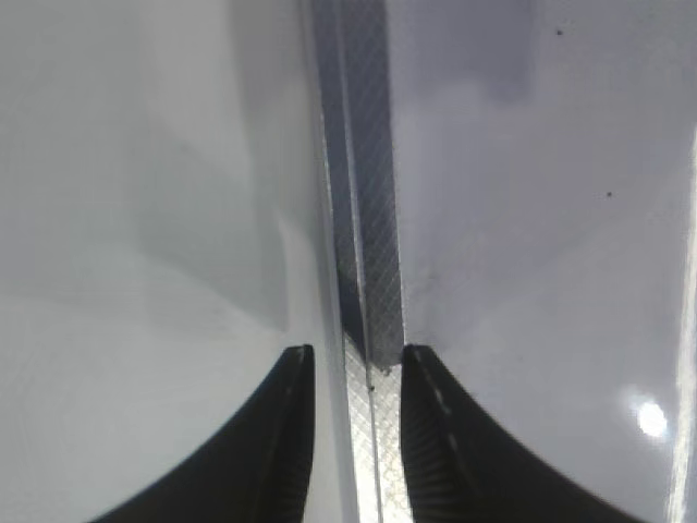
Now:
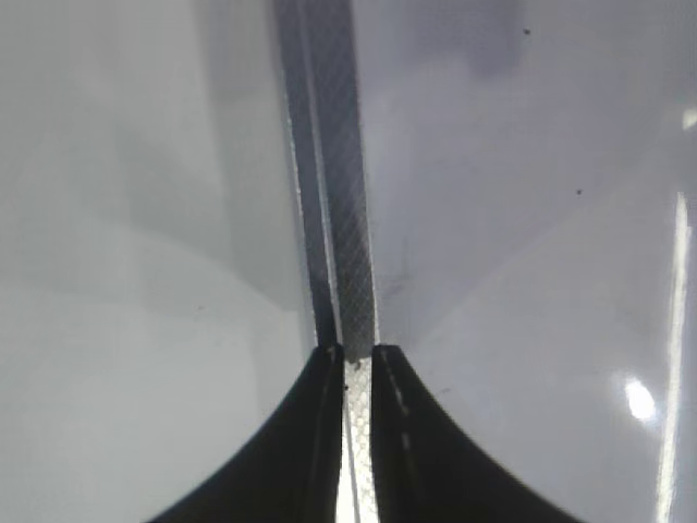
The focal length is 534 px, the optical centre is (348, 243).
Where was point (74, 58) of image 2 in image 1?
[98, 62]
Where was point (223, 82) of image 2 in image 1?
[244, 87]
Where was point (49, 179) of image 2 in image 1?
[71, 181]
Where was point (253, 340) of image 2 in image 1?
[268, 345]
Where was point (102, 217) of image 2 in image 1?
[122, 219]
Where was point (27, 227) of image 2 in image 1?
[48, 228]
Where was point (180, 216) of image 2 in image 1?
[198, 219]
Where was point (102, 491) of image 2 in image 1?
[114, 496]
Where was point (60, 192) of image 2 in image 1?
[81, 194]
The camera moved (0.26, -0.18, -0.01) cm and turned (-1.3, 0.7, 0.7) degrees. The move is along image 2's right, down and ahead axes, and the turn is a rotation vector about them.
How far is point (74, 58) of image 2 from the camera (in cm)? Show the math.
Match in image 1: (98, 62)
Lens distortion: small
Without the rotation = (98, 62) rotated by (1.3, -0.7, -0.7) degrees = (86, 50)
Shift in x = 86 − 74 = 12 px
Pixels from centre = 86 − 348 = -262 px
Depth = (focal length × move right − pixels from centre × move ahead) ÷ shift = (534 × 0.26 − (-262) × (-0.01)) ÷ 12 = (138.84 − 2.62) ÷ 12 = 136.22 ÷ 12 = 11.4 cm
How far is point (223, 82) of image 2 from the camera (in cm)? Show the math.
Match in image 1: (244, 87)
Lens distortion: small
Without the rotation = (244, 87) rotated by (1.3, -0.7, -0.7) degrees = (234, 75)
Shift in x = 234 − 223 = 11 px
Pixels from centre = 234 − 348 = -114 px
Depth = (focal length × move right − pixels from centre × move ahead) ÷ shift = (534 × 0.26 − (-114) × (-0.01)) ÷ 11 = (138.84 − 1.14) ÷ 11 = 137.7 ÷ 11 = 12.5 cm
